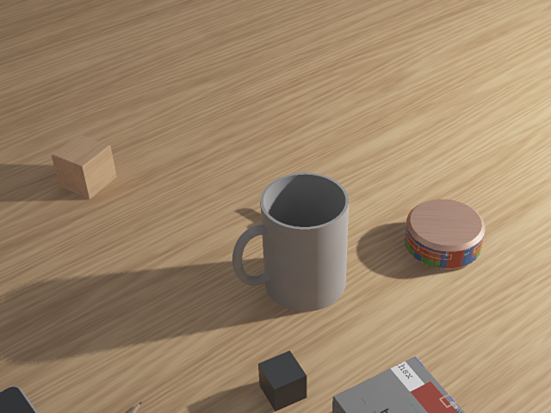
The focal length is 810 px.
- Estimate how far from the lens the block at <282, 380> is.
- 73.4cm
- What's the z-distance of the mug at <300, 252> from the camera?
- 78.7cm
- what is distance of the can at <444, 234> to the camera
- 87.2cm
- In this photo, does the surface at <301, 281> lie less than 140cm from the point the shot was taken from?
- yep
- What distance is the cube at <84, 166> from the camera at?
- 96.1cm
